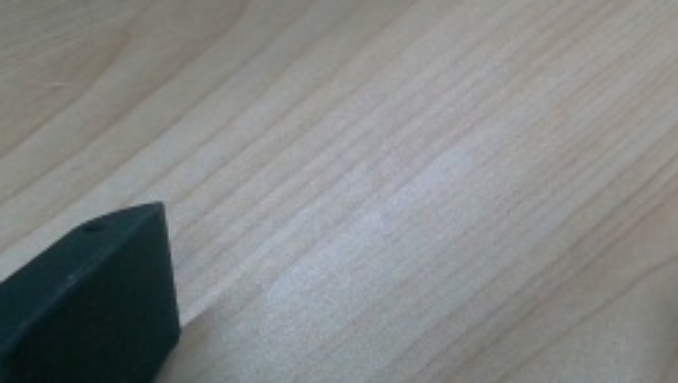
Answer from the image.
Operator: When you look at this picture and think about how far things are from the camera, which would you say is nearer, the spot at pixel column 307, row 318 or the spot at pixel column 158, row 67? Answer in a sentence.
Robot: Of the spot at pixel column 158, row 67 and the spot at pixel column 307, row 318, the one nearer the lens is the spot at pixel column 307, row 318.
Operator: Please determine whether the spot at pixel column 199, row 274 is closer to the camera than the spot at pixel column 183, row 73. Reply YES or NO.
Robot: YES
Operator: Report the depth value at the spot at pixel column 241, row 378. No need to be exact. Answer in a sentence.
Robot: From the viewpoint of this photo, the spot at pixel column 241, row 378 is 87 mm away.
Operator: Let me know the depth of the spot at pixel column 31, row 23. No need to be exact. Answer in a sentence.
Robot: From the viewpoint of this photo, the spot at pixel column 31, row 23 is 142 mm away.
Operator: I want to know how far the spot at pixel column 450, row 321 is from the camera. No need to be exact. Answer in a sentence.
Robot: As far as I can tell, the spot at pixel column 450, row 321 is 90 mm from the camera.
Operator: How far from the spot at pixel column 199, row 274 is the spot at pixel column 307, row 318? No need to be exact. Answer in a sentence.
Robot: As the crow flies, the spot at pixel column 307, row 318 to the spot at pixel column 199, row 274 is 19 mm.
